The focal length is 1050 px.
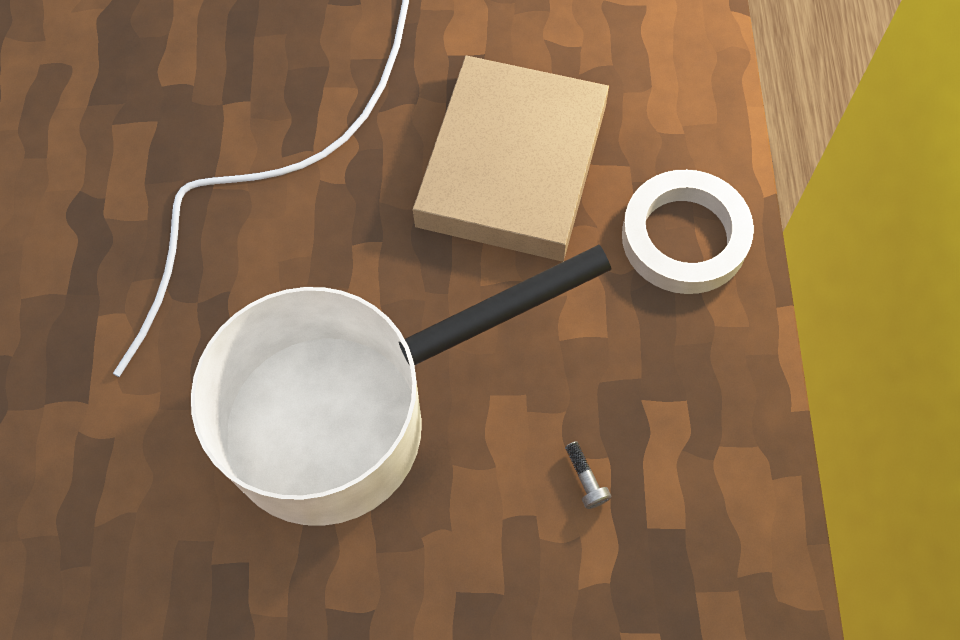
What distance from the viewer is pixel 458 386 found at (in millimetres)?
890

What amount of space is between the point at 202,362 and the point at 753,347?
0.457 metres

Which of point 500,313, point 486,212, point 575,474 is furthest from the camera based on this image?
point 486,212

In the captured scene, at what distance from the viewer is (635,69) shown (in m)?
1.019

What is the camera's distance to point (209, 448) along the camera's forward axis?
782 mm

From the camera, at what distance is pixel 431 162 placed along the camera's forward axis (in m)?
0.941

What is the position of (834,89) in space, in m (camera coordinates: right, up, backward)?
(0.722, 0.470, -2.138)

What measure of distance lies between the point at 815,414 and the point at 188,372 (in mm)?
917

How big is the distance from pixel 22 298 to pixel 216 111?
0.818 feet

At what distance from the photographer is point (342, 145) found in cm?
99.0

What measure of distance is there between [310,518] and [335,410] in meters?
0.100

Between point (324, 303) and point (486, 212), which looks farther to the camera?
point (486, 212)

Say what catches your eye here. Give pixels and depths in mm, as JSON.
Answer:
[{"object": "box", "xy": [511, 158], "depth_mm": 941}]

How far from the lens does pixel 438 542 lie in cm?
83.7

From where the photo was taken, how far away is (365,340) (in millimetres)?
891

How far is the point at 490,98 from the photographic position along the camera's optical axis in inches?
38.11

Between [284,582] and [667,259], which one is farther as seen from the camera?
[667,259]

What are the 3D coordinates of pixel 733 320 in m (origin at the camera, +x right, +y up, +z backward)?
(0.220, 0.000, -0.910)
